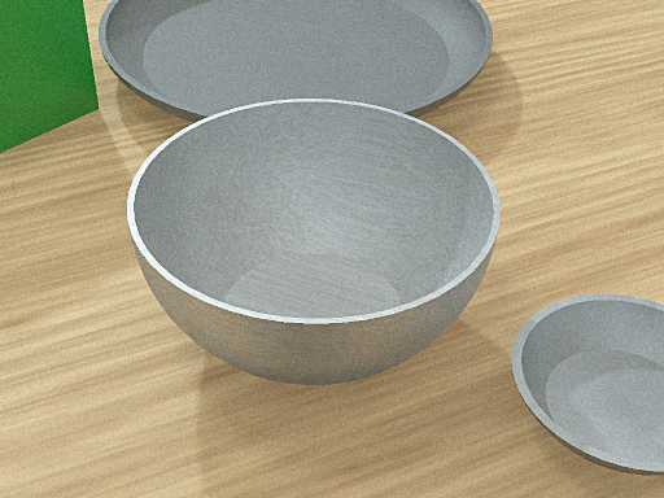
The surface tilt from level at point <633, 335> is 51°.
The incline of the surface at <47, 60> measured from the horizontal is 90°.
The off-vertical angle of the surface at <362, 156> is 17°.
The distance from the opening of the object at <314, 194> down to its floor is 47 mm.
